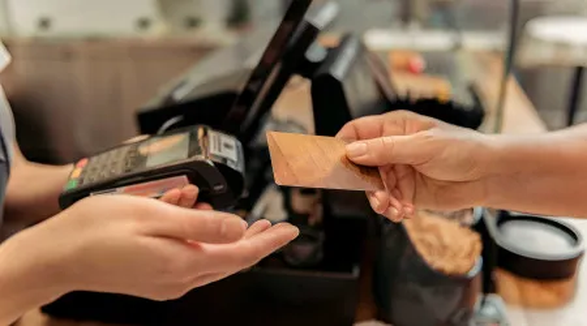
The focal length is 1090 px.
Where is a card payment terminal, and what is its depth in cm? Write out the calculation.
Position in the image: (165, 168)
Opposite edges: (69, 177), (243, 161)
Span in the image = sqrt((243 - 69)**2 + (177 - 161)**2) = 175 px
Real span ~ 13.5 cm
Distance from the camera = focal length * real span / span in the image = 1090 * 13.5 / 175 = 84.1 cm
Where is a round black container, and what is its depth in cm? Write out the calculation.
Position in the image: (538, 247)
Opposite edges: (496, 232), (579, 258)
Span in the image = sqrt((579 - 496)**2 + (258 - 232)**2) = 87 px
Real span ~ 8.1 cm
Distance from the camera = focal length * real span / span in the image = 1090 * 8.1 / 87 = 101.5 cm
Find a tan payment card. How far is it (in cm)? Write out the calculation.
Position in the image: (317, 163)
Opposite edges: (269, 149), (382, 183)
Span in the image = sqrt((382 - 269)**2 + (183 - 149)**2) = 118 px
Real span ~ 8.7 cm
Distance from the camera = focal length * real span / span in the image = 1090 * 8.7 / 118 = 80.4 cm
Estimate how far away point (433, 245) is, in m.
0.907
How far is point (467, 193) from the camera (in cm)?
90.5
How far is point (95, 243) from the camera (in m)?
0.734
